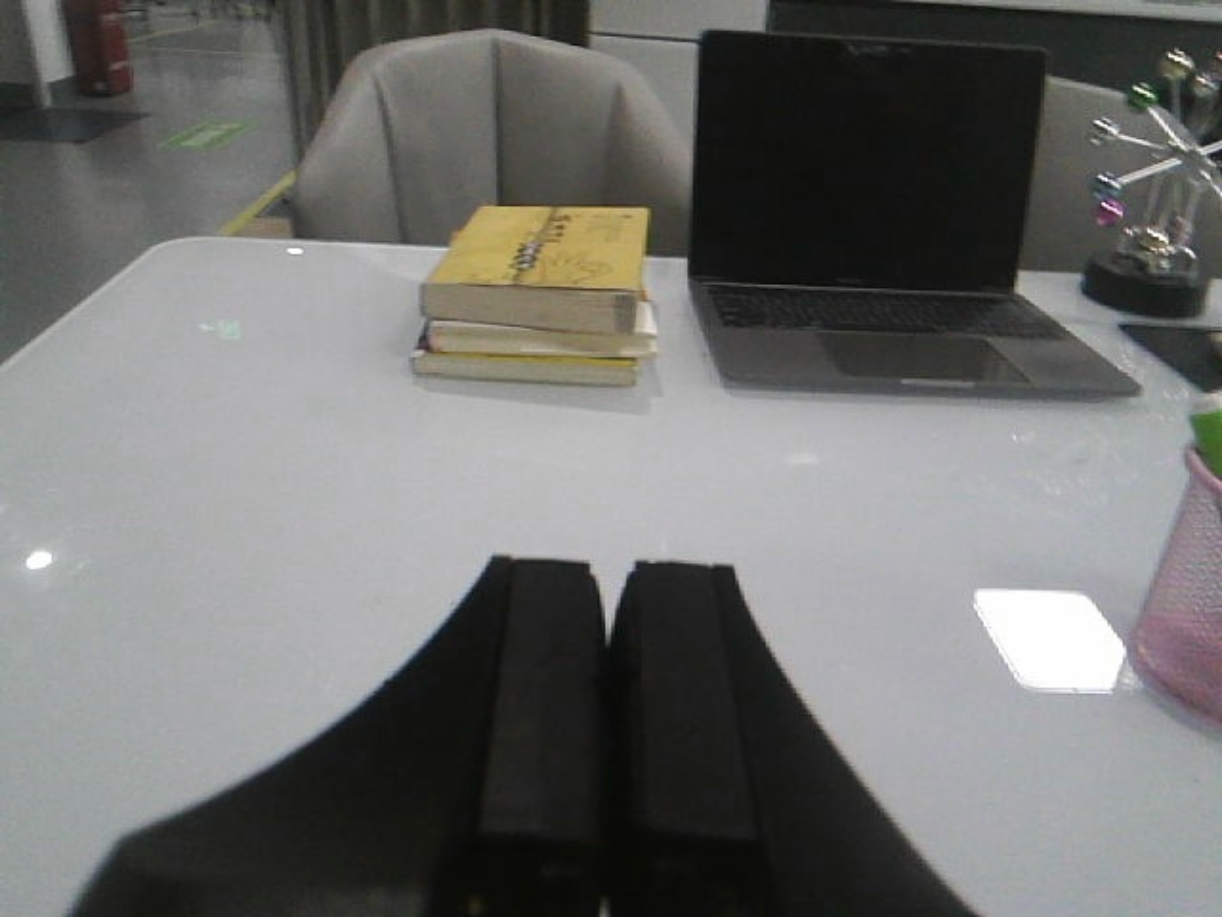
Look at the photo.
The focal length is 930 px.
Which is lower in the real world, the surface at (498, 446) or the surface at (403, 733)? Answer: surface at (498, 446)
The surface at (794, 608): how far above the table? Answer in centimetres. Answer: 0.0
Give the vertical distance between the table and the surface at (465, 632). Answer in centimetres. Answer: 20.4
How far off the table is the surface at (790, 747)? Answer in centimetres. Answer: 20.8
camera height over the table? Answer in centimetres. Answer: 26.9
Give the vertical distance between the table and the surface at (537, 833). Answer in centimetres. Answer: 20.9
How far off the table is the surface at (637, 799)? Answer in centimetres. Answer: 21.0
